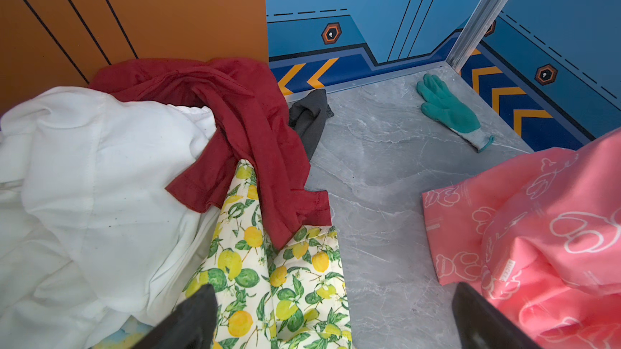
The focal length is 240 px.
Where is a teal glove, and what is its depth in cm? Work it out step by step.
Pixel: (443, 107)
Endpoints: (418, 82), (483, 149)
Size in pixels = sqrt((483 - 418)**2 + (149 - 82)**2) = 93 px
Real size ~ 22.1 cm
Distance = focal length * real size / size in pixels = 240 * 22.1 / 93 = 57.0 cm
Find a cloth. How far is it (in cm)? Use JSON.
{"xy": [561, 231], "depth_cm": 20.8}
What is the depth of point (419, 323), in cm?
35.1
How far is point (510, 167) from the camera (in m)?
0.30
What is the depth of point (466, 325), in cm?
8.6
